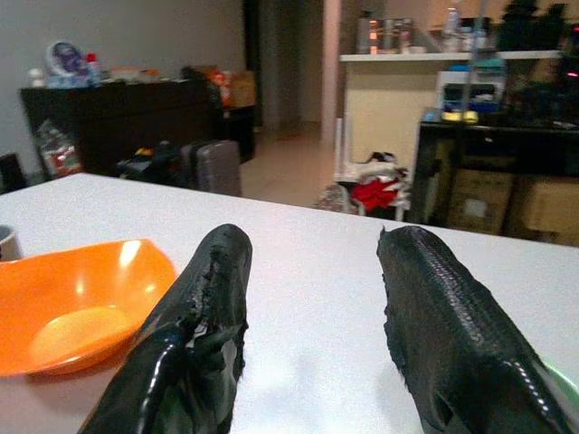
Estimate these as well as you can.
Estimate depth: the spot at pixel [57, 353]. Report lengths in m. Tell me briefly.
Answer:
From the lens, the spot at pixel [57, 353] is about 0.338 metres away.
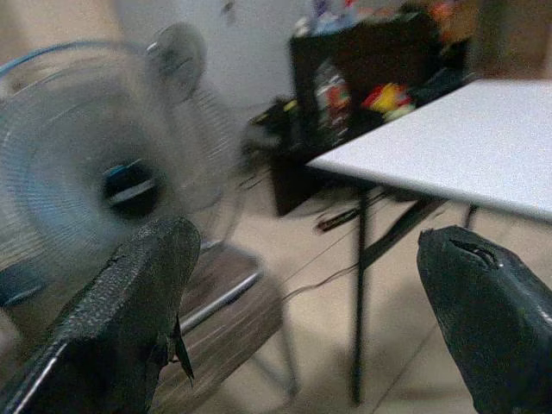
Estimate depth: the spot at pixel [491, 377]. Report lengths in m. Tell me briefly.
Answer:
From the lens, the spot at pixel [491, 377] is about 0.068 metres away.
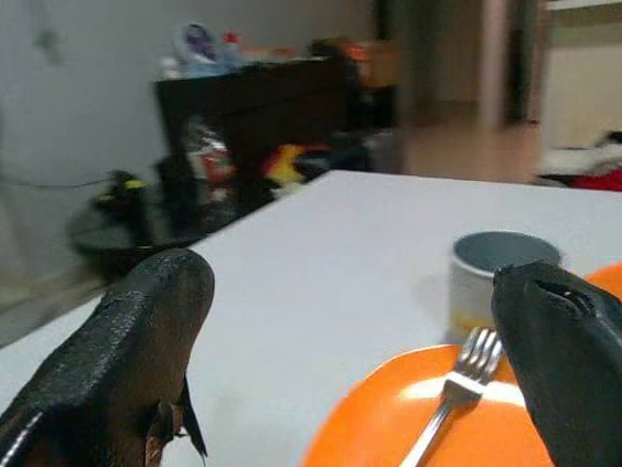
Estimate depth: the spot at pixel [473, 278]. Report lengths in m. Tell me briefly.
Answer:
From the lens, the spot at pixel [473, 278] is about 0.313 metres away.
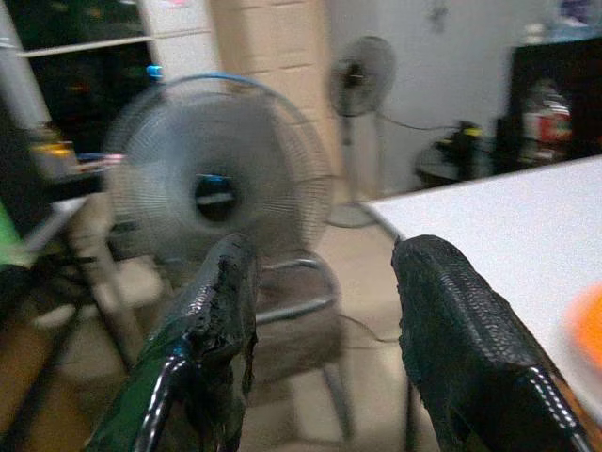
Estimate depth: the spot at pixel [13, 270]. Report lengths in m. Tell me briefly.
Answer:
From the lens, the spot at pixel [13, 270] is about 0.663 metres away.
